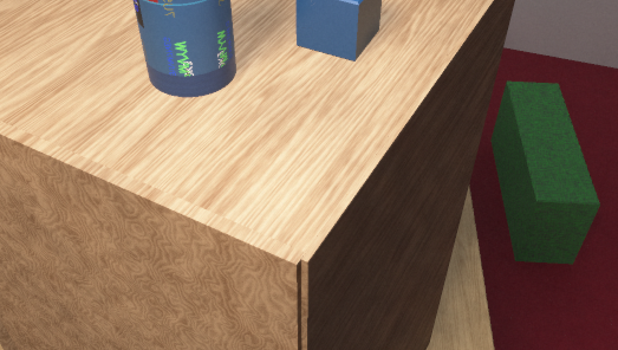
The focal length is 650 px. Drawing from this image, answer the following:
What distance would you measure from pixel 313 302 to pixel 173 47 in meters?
0.158

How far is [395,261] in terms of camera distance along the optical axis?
480mm

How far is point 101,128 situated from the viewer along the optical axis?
362 mm

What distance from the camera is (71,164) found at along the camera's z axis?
13.38 inches

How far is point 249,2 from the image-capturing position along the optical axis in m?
0.463

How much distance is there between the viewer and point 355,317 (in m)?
0.423

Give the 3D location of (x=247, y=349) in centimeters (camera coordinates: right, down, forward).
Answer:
(-3.5, 10.0, 37.2)

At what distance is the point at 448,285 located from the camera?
3.275 ft

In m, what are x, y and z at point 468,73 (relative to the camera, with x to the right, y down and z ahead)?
(0.119, -0.075, 0.481)

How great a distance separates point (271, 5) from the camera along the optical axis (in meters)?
0.461

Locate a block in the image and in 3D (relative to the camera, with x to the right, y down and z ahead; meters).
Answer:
(338,10), at (0.018, -0.099, 0.391)

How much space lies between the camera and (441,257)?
2.324ft
